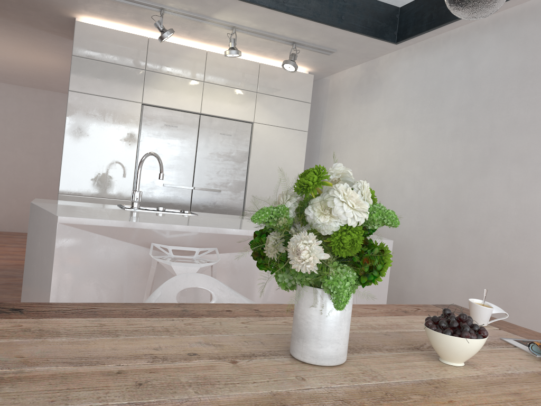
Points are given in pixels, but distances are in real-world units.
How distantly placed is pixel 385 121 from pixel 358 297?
182 cm

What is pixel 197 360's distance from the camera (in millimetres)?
976

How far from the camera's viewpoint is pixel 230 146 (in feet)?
15.6

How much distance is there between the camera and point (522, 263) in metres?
2.88

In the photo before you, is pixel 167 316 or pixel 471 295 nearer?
pixel 167 316

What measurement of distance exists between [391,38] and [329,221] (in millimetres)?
3466

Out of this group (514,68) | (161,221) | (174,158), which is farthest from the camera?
(174,158)

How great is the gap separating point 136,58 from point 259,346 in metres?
3.84

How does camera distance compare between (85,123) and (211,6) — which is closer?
(211,6)

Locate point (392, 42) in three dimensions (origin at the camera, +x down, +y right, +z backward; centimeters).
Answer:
(-137, 104, -400)

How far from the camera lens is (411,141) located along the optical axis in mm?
3916

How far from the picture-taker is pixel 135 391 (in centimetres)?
80

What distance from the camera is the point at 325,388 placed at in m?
0.90

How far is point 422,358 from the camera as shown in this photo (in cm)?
115

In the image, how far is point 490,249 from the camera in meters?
3.10

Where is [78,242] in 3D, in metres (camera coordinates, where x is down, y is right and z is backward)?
(0.21, -1.01, -2.46)

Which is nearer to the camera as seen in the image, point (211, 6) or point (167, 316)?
point (167, 316)

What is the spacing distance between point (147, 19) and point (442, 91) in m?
2.56

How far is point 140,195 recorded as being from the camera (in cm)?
308

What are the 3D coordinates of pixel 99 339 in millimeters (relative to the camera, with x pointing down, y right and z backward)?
(302, -379, -1040)

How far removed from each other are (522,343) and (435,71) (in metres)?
2.84

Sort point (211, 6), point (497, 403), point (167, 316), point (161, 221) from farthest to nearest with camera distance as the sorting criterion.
point (211, 6), point (161, 221), point (167, 316), point (497, 403)

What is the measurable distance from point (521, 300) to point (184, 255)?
6.77ft
